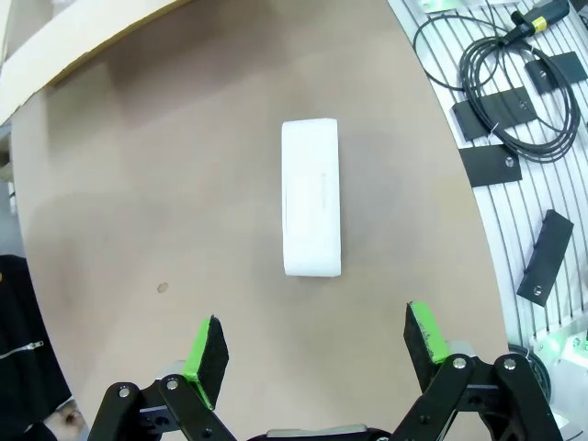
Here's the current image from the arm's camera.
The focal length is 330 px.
- Using depth, how far is point (121, 272) from point (413, 271)?
- 33.6 centimetres
- camera distance: point (41, 177) less than point (348, 187)?
- nope
- How far back from the lens is point (413, 271)?
- 32.6 centimetres
- What's the distance from my viewpoint to point (484, 116)?
- 42.6 centimetres
- Please report the distance between the lens and point (243, 102).
- 34.8 centimetres
